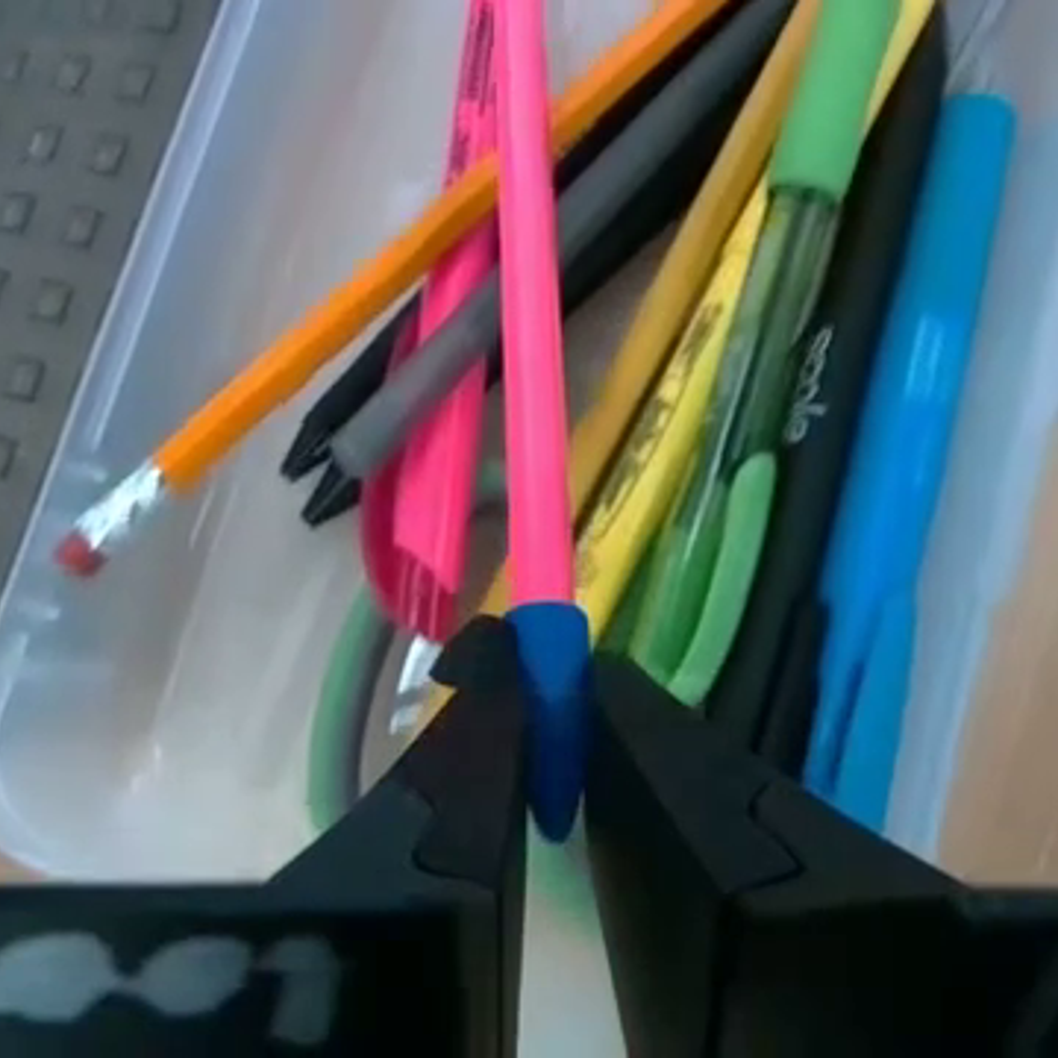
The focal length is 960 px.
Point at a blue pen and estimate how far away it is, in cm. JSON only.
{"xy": [912, 407], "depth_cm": 13.7}
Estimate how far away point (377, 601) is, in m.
0.151
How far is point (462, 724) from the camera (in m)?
0.085
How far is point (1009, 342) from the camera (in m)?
0.155
